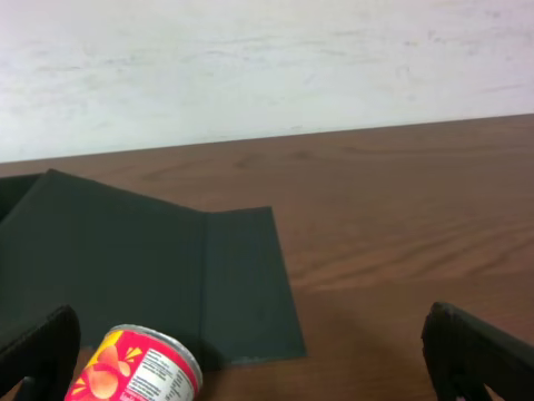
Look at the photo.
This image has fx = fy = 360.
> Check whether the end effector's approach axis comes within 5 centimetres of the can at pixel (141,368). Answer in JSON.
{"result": false}
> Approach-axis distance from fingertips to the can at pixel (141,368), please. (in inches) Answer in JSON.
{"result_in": 2.5}
